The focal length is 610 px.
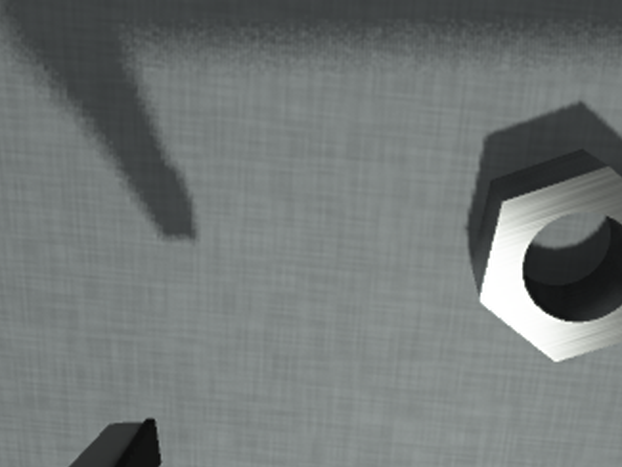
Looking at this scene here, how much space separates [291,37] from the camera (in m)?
0.136

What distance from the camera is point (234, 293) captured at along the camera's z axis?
15.8 centimetres

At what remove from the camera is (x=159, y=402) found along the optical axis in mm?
172

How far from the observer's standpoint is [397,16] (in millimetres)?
131

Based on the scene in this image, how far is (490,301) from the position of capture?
12.6 centimetres

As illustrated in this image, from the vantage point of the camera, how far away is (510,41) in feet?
0.420

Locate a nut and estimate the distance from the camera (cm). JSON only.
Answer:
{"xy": [596, 297], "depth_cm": 13.1}

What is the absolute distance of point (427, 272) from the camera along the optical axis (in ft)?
0.486

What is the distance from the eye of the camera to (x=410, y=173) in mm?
141
